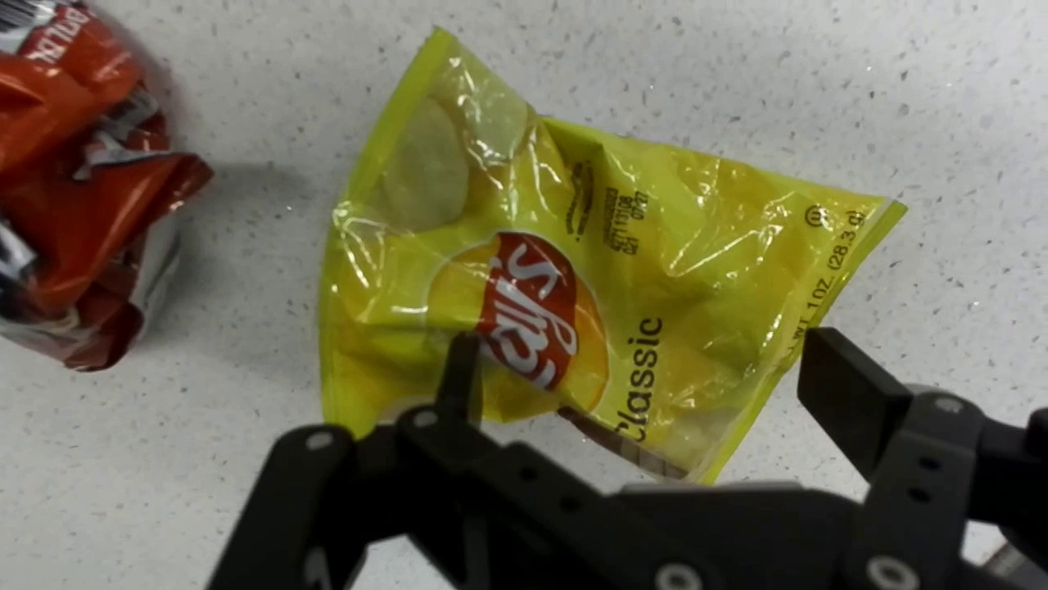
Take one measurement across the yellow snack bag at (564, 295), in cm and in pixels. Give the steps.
True span ≈ 14.7 cm
Endpoints: (336, 209), (780, 377)
Apparent span = sqrt((780 - 336)^2 + (377 - 209)^2) = 475 px
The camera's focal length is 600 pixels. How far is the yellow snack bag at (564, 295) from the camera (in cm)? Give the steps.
Depth = focal length * true span / apparent span = 600 * 14.7 / 475 = 18.6 cm
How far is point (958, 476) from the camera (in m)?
0.086
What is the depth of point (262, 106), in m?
0.189
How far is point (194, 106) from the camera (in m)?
0.190
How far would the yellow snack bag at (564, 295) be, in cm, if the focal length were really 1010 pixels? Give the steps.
Depth = focal length * true span / apparent span = 1010 * 14.7 / 475 = 31.3 cm
